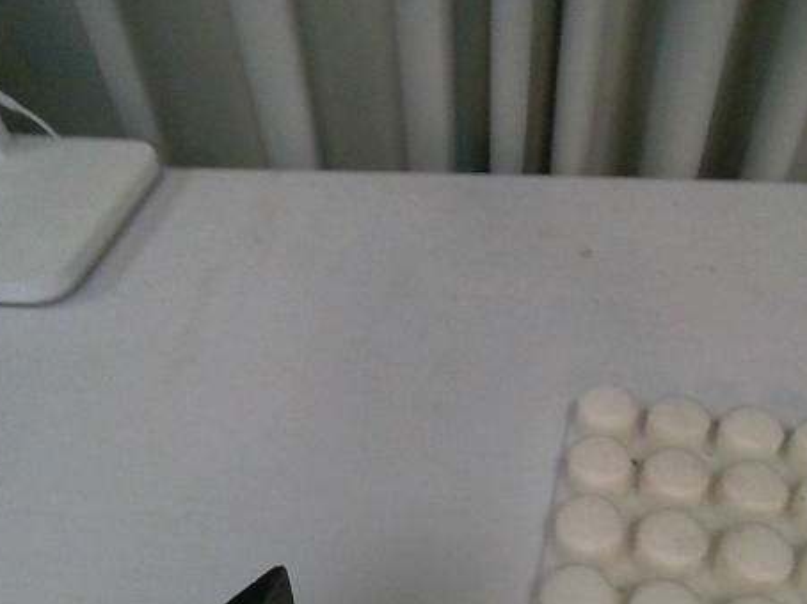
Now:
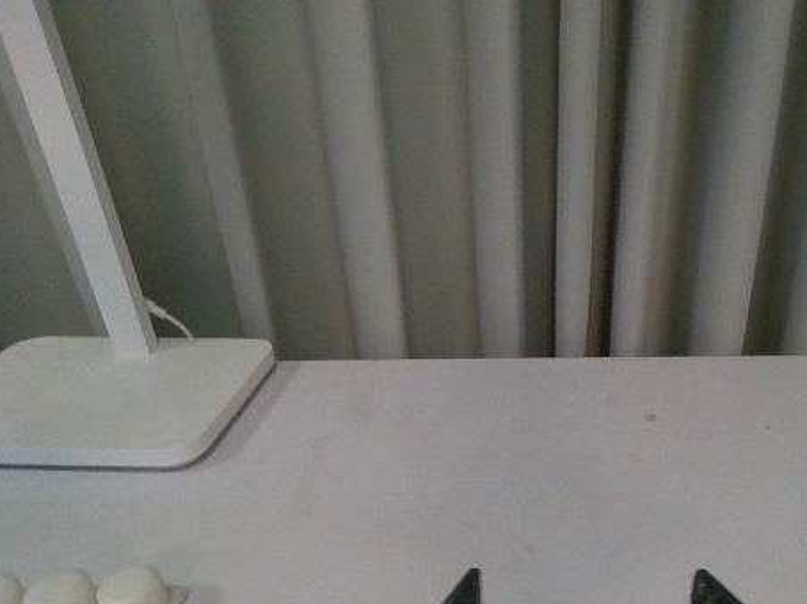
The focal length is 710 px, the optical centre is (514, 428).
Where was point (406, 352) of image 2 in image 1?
[318, 162]
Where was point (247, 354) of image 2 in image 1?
[122, 161]
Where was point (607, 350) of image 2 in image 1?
[547, 166]
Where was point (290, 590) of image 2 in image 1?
[170, 453]
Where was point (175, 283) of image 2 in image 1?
[28, 62]
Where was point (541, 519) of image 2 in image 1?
[452, 373]
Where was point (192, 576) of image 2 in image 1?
[60, 436]
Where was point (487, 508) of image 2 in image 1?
[394, 359]
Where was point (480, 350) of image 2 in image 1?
[405, 160]
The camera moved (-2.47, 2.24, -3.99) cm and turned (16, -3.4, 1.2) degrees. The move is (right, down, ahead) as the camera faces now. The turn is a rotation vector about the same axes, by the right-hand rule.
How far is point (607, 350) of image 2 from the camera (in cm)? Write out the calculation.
Same point in image 1: (547, 166)
Lens distortion: small
Corrected for the turn = (547, 166) rotated by (-16, 3.4, -1.2) degrees = (583, 374)
Shift in x = 583 - 607 = -24 px
Pixels from centre = 583 - 514 = 69 px
Depth = (focal length * move right - pixels from centre * move ahead) / shift = (710 * (-2.47) - 69 * (-3.99)) / (-24) = (-1753.7 - (-275.31)) / (-24) = -1478.39 / (-24) = 61.6 cm
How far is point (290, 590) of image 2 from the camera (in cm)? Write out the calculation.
Same point in image 1: (170, 453)
Lens distortion: small
Corrected for the turn = (170, 453) rotated by (-16, 3.4, -1.2) degrees = (207, 663)
Shift in x = 207 - 290 = -83 px
Pixels from centre = 207 - 514 = -307 px
Depth = (focal length * move right - pixels from centre * move ahead) / shift = (710 * (-2.47) - (-307) * (-3.99)) / (-83) = (-1753.7 - 1224.93) / (-83) = -2978.63 / (-83) = 35.9 cm
